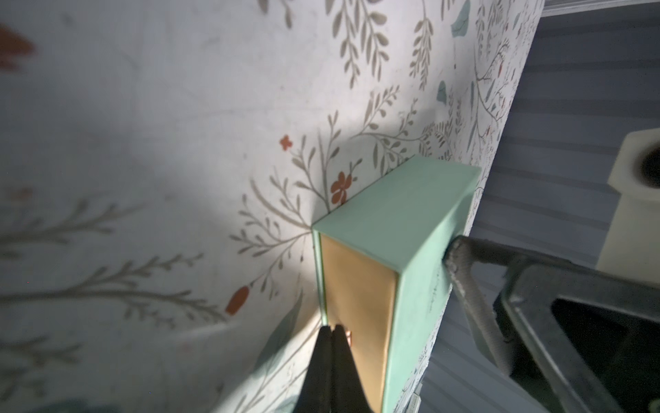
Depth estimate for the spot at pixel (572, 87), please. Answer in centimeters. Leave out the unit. 40.2
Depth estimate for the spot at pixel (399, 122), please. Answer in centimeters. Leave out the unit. 11.2
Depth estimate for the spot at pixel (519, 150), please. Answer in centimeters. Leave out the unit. 45.0
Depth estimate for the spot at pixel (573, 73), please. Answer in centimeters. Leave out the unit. 40.0
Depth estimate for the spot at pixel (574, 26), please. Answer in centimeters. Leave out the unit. 39.9
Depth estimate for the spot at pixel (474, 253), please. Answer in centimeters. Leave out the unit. 9.9
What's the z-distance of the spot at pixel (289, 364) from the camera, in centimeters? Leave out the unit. 9.7
